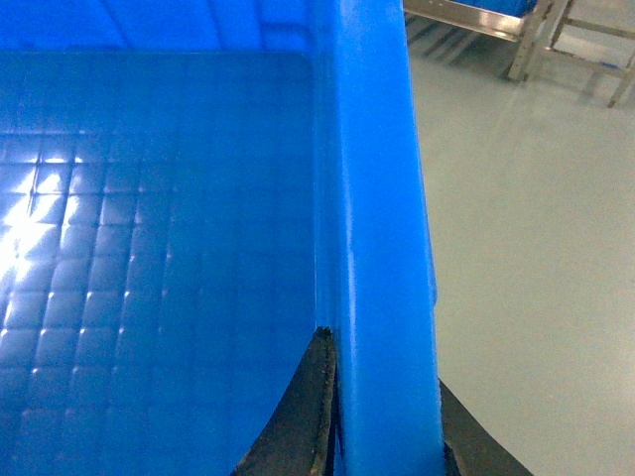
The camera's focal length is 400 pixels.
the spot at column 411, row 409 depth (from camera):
0.065 m
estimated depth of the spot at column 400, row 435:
0.063 m
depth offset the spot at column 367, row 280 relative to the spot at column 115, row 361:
-0.143 m
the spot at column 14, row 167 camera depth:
0.248 m
